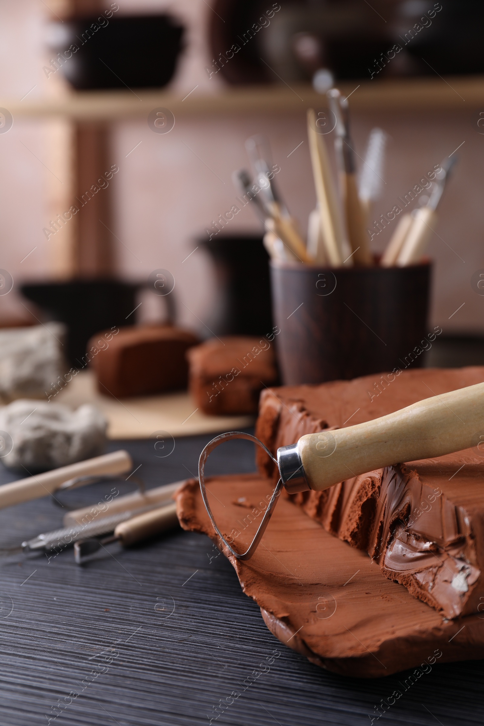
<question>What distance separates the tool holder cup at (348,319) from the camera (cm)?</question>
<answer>54.8 centimeters</answer>
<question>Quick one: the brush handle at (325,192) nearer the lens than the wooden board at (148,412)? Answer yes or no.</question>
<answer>yes</answer>
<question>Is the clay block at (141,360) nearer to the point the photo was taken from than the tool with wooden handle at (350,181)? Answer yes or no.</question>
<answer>no</answer>
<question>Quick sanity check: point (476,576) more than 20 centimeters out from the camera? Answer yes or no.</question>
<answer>yes</answer>
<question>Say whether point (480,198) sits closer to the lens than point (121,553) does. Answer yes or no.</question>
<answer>no</answer>
